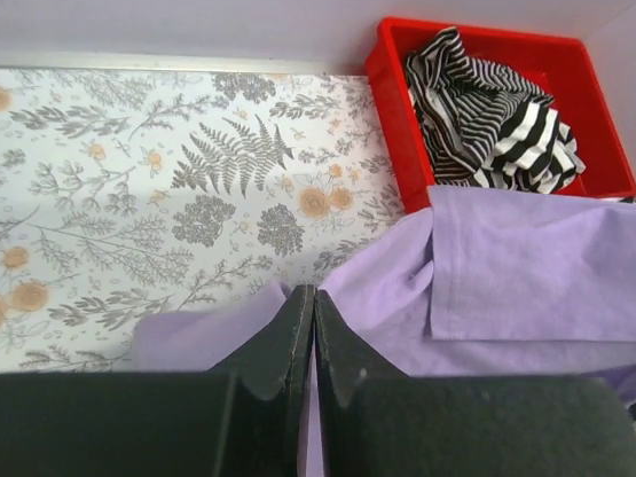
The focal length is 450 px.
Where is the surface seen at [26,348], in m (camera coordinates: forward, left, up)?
(0.398, 0.262, -0.098)

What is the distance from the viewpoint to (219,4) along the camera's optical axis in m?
0.489

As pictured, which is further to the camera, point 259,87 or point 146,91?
point 259,87

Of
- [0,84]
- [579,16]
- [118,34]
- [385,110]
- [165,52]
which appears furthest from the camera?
[579,16]

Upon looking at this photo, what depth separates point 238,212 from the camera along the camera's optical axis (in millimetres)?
516

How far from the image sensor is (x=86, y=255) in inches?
17.25

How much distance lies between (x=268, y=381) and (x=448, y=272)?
18.2 centimetres

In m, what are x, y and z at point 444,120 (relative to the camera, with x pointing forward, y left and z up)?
(0.633, -0.177, 0.165)

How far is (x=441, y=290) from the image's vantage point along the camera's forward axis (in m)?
0.238

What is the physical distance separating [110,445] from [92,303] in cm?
45.1

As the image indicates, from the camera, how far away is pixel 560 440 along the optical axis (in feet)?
0.099

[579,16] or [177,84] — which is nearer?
[177,84]

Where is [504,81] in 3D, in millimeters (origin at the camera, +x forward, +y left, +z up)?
(648, -269, 225)

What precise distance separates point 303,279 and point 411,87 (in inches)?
13.18

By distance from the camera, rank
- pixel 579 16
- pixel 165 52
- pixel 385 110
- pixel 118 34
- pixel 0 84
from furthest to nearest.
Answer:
pixel 579 16, pixel 385 110, pixel 165 52, pixel 118 34, pixel 0 84

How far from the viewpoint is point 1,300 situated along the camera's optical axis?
0.399 meters

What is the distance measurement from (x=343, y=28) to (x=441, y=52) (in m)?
0.144

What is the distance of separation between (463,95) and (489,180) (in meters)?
0.132

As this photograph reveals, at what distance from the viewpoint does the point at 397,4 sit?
0.570m

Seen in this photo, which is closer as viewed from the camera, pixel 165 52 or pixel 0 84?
pixel 0 84

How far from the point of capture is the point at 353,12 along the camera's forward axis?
1.846 ft

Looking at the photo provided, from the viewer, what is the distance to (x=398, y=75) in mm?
572

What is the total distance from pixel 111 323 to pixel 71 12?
31.6 cm
